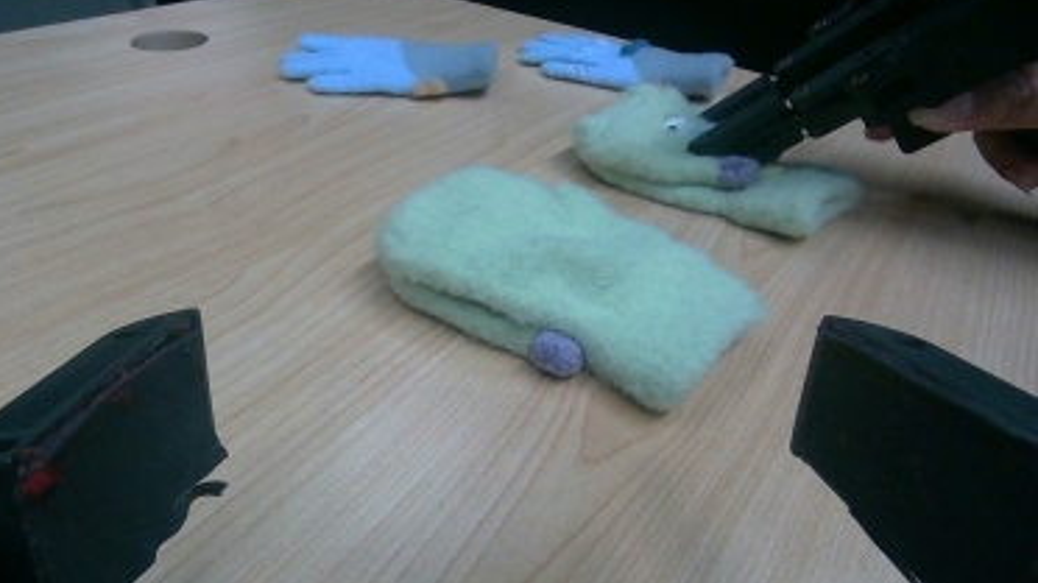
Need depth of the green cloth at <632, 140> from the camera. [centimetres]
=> 26.8
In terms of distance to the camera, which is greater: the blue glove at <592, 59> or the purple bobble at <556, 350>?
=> blue glove
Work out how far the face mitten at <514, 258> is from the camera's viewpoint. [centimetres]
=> 18.7
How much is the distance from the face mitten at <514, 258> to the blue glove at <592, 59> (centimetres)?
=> 26.4
